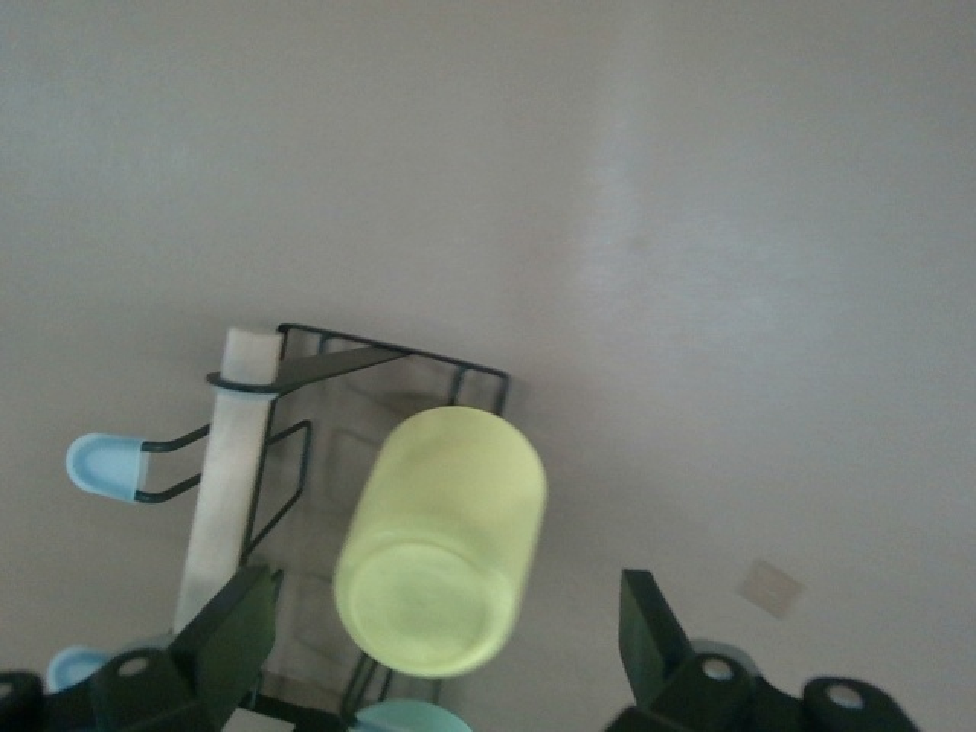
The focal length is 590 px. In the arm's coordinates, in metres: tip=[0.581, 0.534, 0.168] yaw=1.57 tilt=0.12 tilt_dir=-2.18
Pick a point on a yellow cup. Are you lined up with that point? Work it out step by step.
Yellow cup: at (441, 540)
Where the gripper would land: (460, 564)
Error right in the image ≈ -0.006 m
Error up in the image ≈ 0.007 m
Image right, in the arm's axes = (cos(yaw), sin(yaw)) = (cos(1.57), sin(1.57)) = (0.001, 1.000)
Image up, in the arm's axes = (-sin(yaw), cos(yaw)) = (-1.000, 0.001)
Move = error right * image right + error up * image up = -0.006 * (0.001, 1.000) + 0.007 * (-1.000, 0.001) = (-0.007, -0.006) m
Target = tip + move = (0.581, 0.534) + (-0.007, -0.006) = (0.574, 0.528) m
Distance to move = sqrt((-0.007)^2 + (-0.006)^2) = 0.009 m
Lined up (within 0.02 m)? 0.009 < 0.02, so yes
